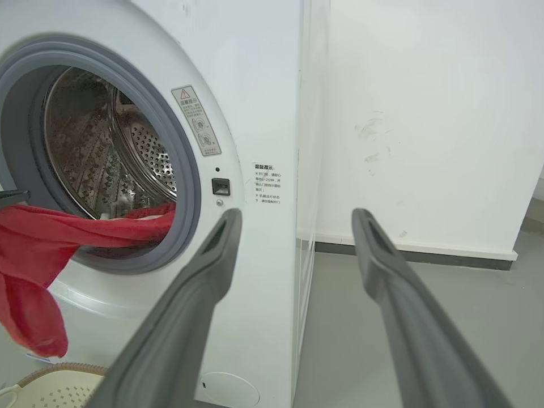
The estimated depth of the dark skirting at pixel (413, 255) from the camera is 95.5 centimeters.
The vector from the dark skirting at pixel (413, 255) to the spot at (526, 355) has a length of 40.7 centimeters.
Straight-line distance, the spot at (276, 391) to the spot at (473, 311): 63.4 centimeters.
A string stretched from the spot at (217, 84) to the spot at (523, 228) would measure 145.5 centimeters.
The estimated depth of the spot at (473, 311) from the camera is 75.8 centimeters.
In this photo, of the spot at (526, 355) and the spot at (276, 391), the one closer to the camera is the spot at (276, 391).
Between the spot at (475, 33) and the spot at (322, 250), the lens is nearest to the spot at (475, 33).
